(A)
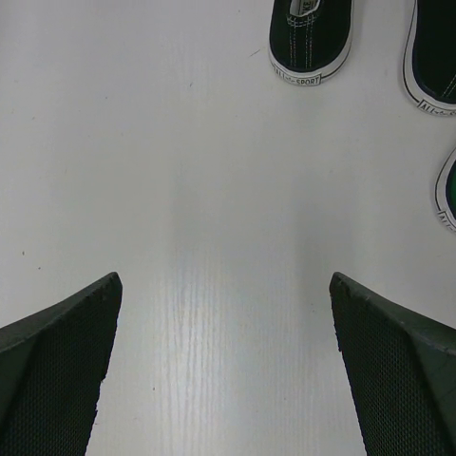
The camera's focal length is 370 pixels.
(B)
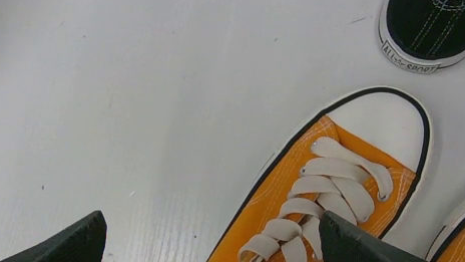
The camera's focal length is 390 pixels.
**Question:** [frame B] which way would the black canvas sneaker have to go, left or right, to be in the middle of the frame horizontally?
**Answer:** Left

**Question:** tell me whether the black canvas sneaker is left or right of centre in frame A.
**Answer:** Right

